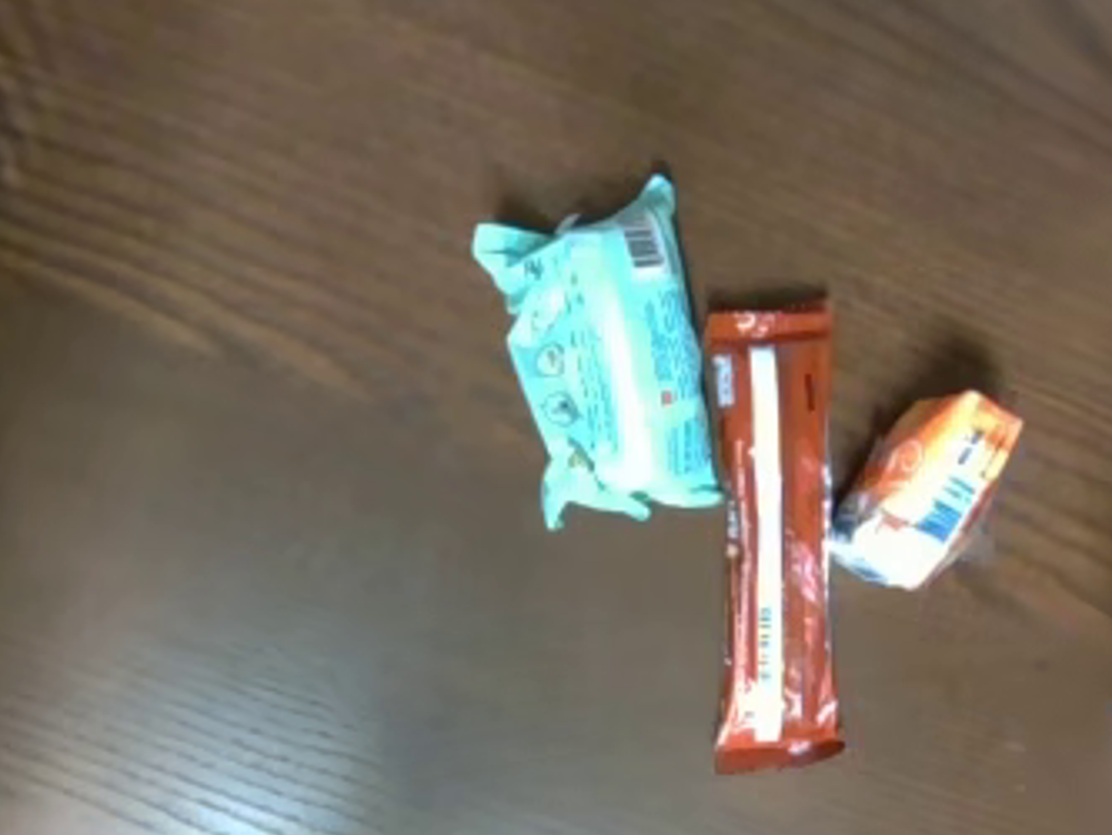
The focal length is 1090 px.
A point further along the ray from the teal packet at (x=616, y=369) past the small orange packet at (x=933, y=492) lies on which side of the small orange packet at (x=933, y=492), right or left? -> Right.
If every pixel's y were replaced by height minus y, which side would the small orange packet at (x=933, y=492) land on, left or right? -> Right.
If the robot was trying to centre the orange-brown bar, did its aim overshoot to the left? -> Yes.
Swinging the camera left or right would put the orange-brown bar farther from the centre of view. Which is it? -> Left.
